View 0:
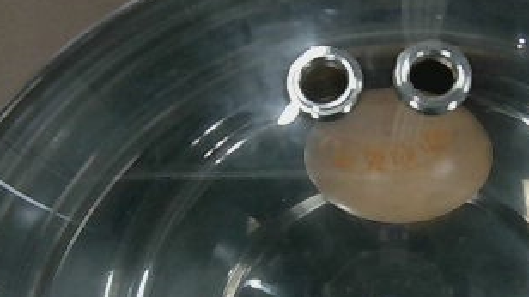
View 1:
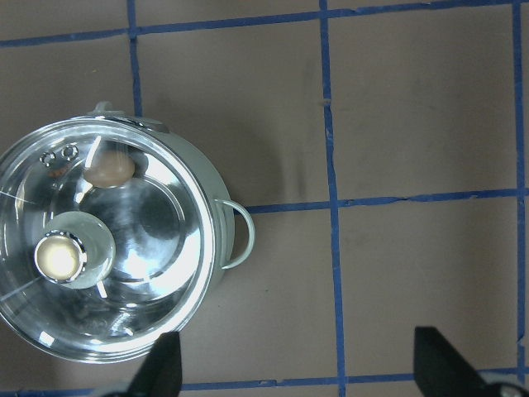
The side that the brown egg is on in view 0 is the right.
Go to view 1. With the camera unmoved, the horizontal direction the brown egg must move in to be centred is right.
